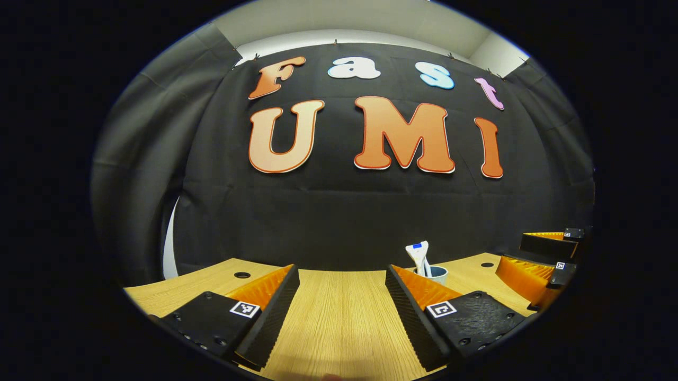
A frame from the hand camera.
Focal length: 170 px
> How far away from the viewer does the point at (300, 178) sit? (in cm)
58.9 centimeters
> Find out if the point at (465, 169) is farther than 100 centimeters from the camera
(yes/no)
No
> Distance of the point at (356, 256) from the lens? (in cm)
55.0 centimeters
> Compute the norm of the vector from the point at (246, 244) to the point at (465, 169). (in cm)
95.0 centimeters
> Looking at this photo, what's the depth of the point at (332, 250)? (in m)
0.554 meters
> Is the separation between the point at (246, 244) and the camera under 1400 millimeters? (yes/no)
Yes
